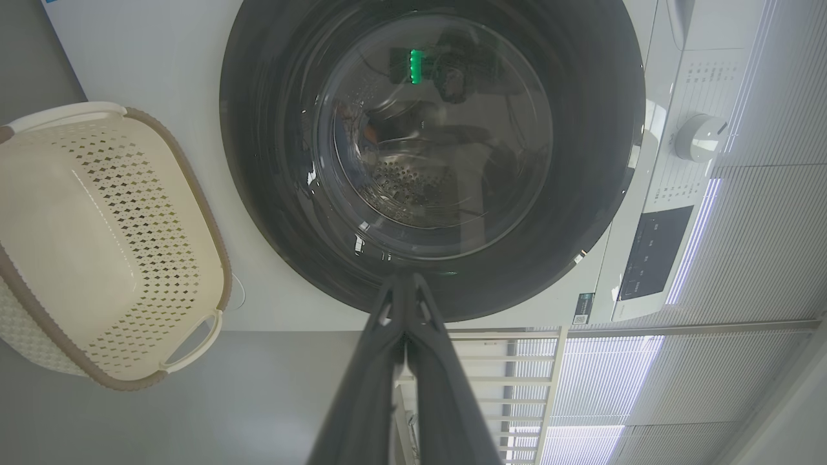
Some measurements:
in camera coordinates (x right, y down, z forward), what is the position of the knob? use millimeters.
[348, -142, 363]

